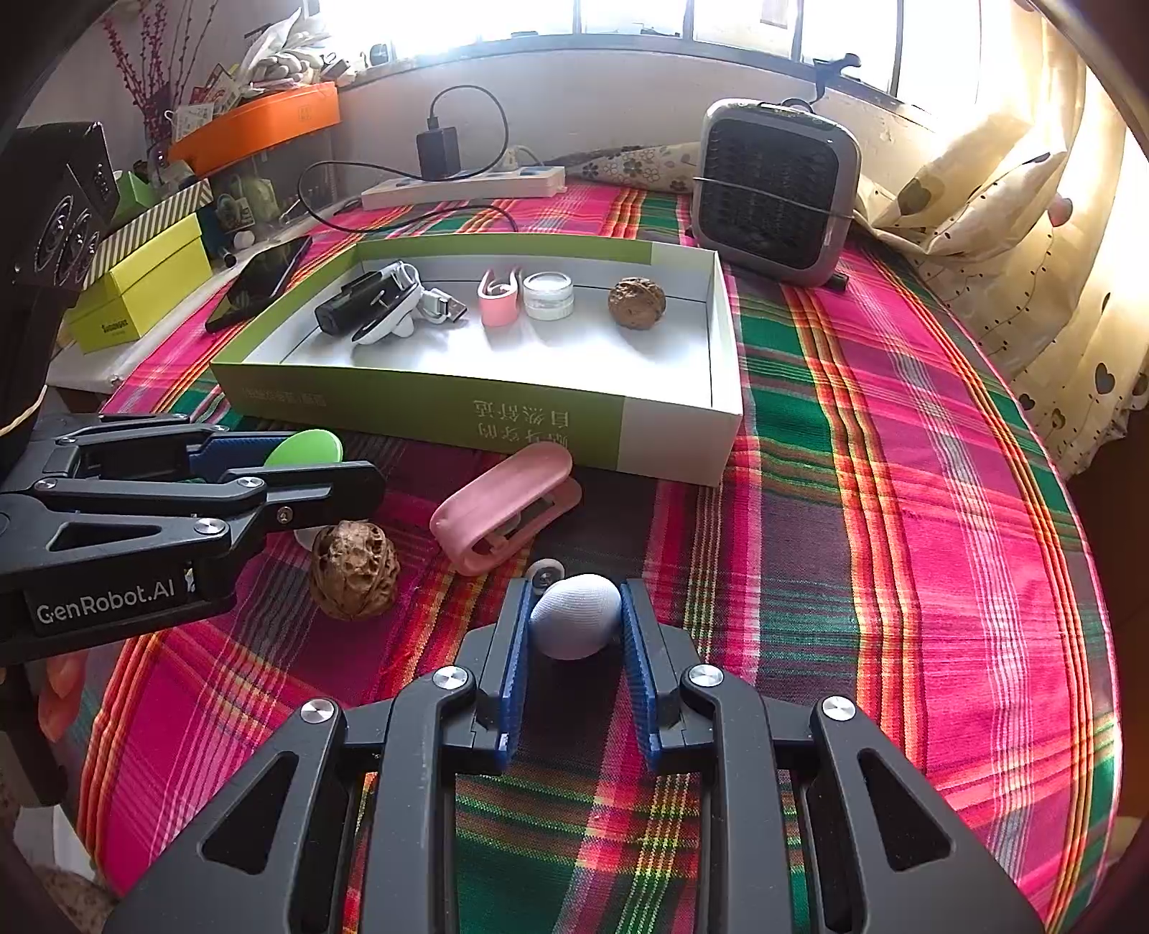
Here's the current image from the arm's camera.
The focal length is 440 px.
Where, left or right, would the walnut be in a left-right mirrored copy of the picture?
right
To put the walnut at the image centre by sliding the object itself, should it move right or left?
right
